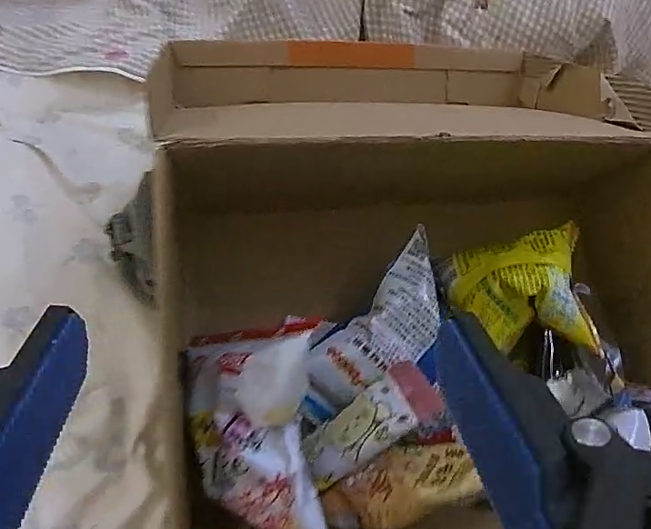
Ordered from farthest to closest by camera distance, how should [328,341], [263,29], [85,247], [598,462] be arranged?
1. [263,29]
2. [85,247]
3. [328,341]
4. [598,462]

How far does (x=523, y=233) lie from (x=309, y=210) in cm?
14.3

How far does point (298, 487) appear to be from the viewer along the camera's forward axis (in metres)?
0.214

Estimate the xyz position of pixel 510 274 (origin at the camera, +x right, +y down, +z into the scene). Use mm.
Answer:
(90, 7, 264)

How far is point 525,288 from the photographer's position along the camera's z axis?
0.258m

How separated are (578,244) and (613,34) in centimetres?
21.0

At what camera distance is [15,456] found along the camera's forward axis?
0.245 ft

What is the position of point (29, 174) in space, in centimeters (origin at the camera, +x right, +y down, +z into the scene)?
(-22.5, -6.3, 38.1)

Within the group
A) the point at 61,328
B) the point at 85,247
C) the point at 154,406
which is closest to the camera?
the point at 61,328

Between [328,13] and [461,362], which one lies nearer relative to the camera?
[461,362]

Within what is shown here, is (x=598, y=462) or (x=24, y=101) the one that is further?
(x=24, y=101)

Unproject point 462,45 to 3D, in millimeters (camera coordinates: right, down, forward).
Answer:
(122, -183, 447)

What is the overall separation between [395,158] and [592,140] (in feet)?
0.348

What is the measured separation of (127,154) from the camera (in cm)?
40.9

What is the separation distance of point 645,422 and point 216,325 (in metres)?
0.245

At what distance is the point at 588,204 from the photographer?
35.5 centimetres

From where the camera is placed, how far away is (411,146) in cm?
24.4

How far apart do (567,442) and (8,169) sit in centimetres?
42.3

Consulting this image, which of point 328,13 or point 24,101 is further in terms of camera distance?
point 328,13

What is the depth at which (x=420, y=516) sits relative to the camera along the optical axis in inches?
9.11

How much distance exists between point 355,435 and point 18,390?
192 millimetres

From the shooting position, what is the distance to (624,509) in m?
0.064

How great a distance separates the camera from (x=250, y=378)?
22.8 centimetres
